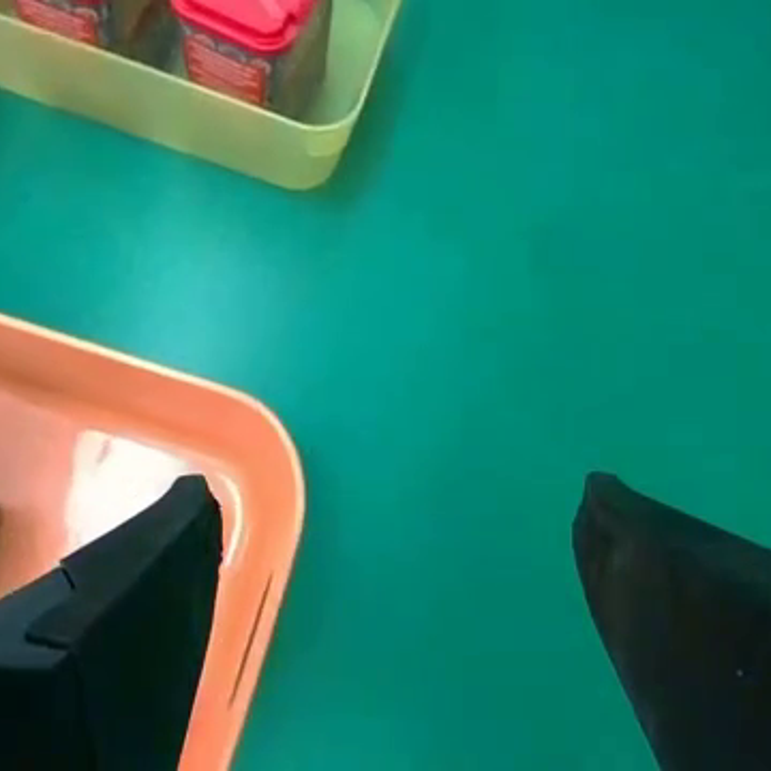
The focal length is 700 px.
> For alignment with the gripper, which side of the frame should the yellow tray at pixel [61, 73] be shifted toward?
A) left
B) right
B)
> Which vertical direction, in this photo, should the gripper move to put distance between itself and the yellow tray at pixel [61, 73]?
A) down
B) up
A)
